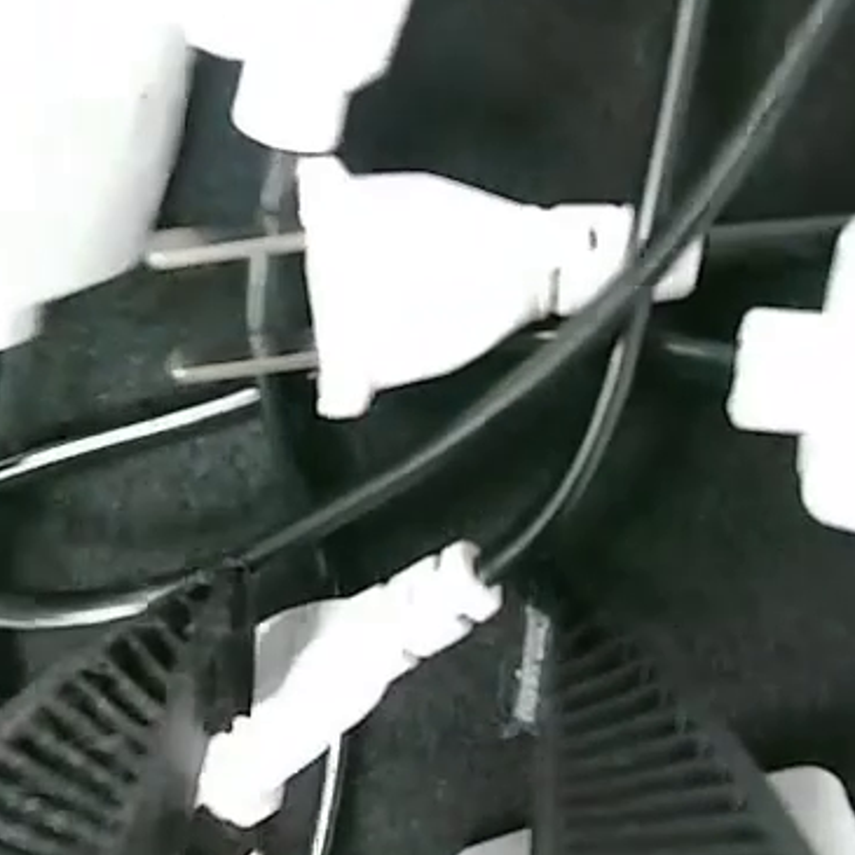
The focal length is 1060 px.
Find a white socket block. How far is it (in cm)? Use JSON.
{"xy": [8, 122], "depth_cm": 9.4}
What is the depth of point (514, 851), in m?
0.137
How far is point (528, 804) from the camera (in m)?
0.137
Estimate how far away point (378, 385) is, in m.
0.107
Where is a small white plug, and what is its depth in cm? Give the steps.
Pixel: (338, 666)
Edge pixels: (280, 613), (369, 713)
Size in pixels = sqrt((369 - 280)^2 + (713 - 613)^2) = 134 px
True size ≈ 1.6 cm
Depth = focal length * true size / size in pixels = 1060 * 1.6 / 134 = 12.7 cm
